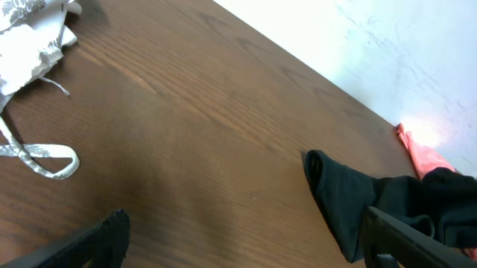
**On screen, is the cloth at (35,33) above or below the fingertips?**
Above

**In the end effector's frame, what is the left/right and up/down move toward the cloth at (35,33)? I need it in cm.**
Left: 16.0 cm and up: 6.0 cm

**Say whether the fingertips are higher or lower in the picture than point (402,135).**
Lower

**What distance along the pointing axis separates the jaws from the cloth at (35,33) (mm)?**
Approx. 132 mm

